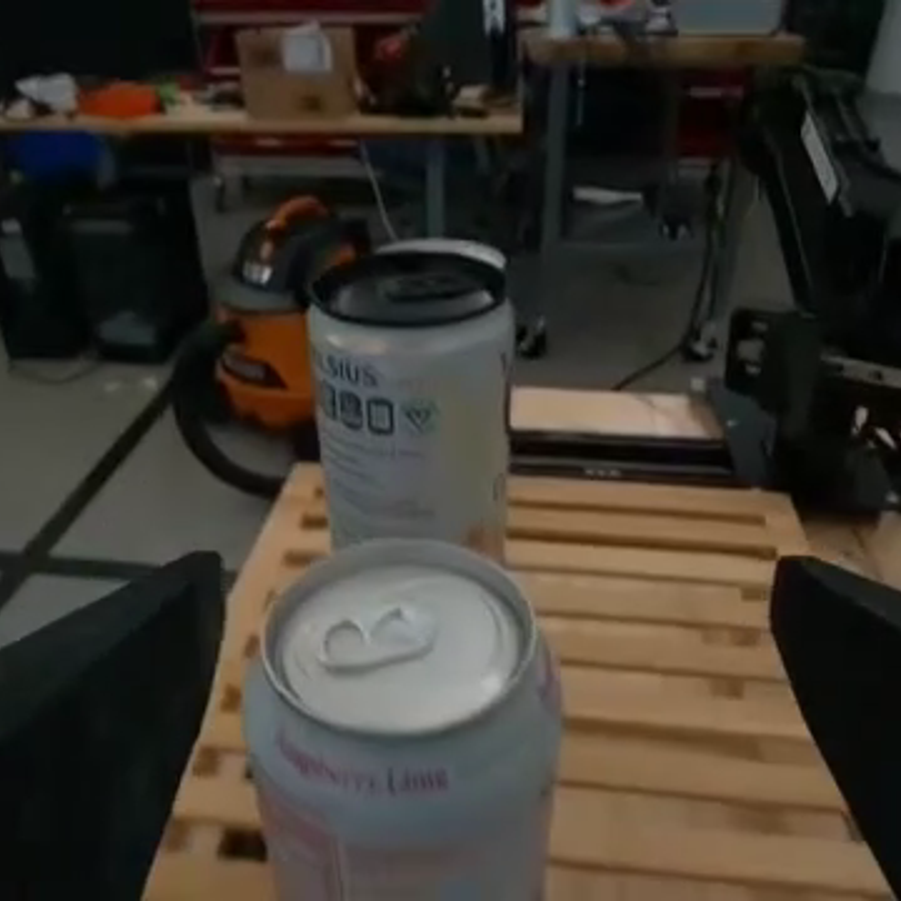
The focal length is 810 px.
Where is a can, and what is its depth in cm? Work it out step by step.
Position in the image: (404, 697)
Edge pixels: (246, 720), (559, 720)
Apparent size = 559 - 246 = 313 px
True size ≈ 6.0 cm
Distance = focal length × true size / apparent size = 810 × 6.0 / 313 = 15.5 cm
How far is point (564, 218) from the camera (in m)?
2.99
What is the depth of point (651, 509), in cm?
39.7
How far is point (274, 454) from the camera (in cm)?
228.8
